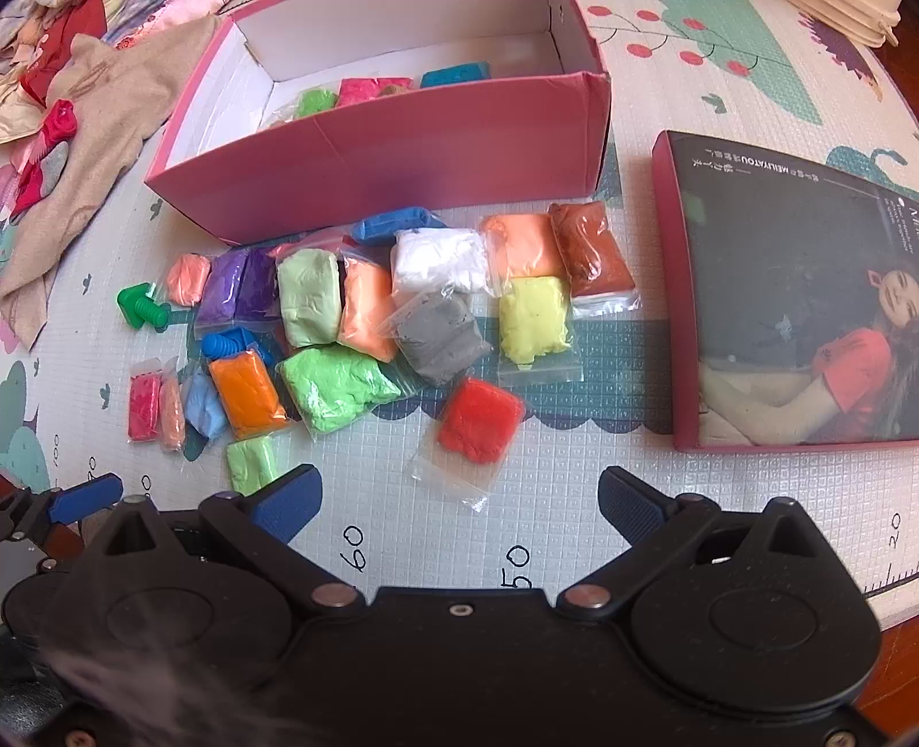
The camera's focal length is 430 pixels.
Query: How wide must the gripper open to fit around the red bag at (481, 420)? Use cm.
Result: About 4.3 centimeters across.
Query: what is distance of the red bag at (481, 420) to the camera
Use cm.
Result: The red bag at (481, 420) sits about 23.5 centimeters away.
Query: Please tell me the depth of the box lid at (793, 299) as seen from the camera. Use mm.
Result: I'd estimate 196 millimeters.
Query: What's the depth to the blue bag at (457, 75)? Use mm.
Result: Around 259 millimeters.
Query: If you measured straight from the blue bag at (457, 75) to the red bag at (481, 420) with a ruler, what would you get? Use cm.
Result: I get 24.5 centimeters.
